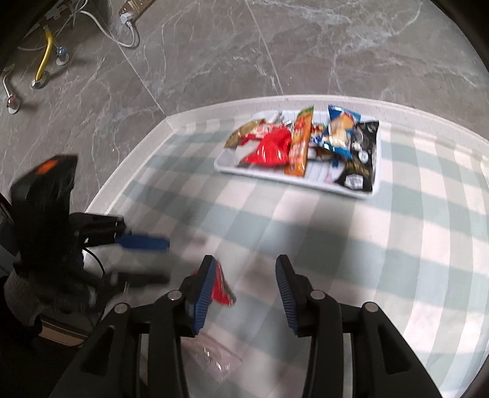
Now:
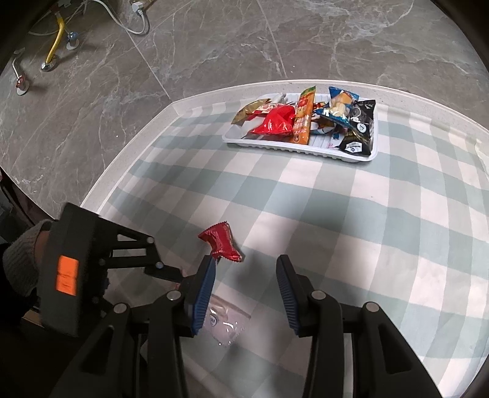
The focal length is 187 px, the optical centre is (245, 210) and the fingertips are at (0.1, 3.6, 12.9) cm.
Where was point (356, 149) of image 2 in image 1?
[356, 183]
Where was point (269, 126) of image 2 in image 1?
[262, 154]
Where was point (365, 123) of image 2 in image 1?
[367, 151]
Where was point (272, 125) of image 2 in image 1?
[265, 154]
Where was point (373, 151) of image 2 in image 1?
[374, 185]
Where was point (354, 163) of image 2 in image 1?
[354, 198]
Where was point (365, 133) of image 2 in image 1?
[367, 162]
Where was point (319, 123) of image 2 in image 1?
[317, 150]
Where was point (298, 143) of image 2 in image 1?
[293, 175]
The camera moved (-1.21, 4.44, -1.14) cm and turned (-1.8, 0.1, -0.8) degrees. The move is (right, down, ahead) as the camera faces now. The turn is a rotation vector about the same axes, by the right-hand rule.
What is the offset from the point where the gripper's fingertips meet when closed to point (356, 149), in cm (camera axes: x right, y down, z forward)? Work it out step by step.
Same point in image 1: (356, 183)
Lens distortion: too large to triangulate
Depth by eye ≈ 20.6 cm
Right of the camera ≈ 14.7 cm
Down from the camera ≈ -8.1 cm
From the fingertips = (right, down, depth) − fingertips = (14.7, -8.1, 20.6) − (0.1, 3.6, 12.9) = (14.6, -11.7, 7.7) cm
Between the fingers? no
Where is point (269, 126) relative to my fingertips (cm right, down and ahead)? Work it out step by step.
Same point in image 1: (262, 154)
Lens distortion: too large to triangulate
Depth by eye ≈ 27.6 cm
Right of the camera ≈ 3.8 cm
Down from the camera ≈ -13.4 cm
From the fingertips = (right, down, depth) − fingertips = (3.8, -13.4, 27.6) − (0.1, 3.6, 12.9) = (3.7, -17.0, 14.7) cm
Between the fingers? no
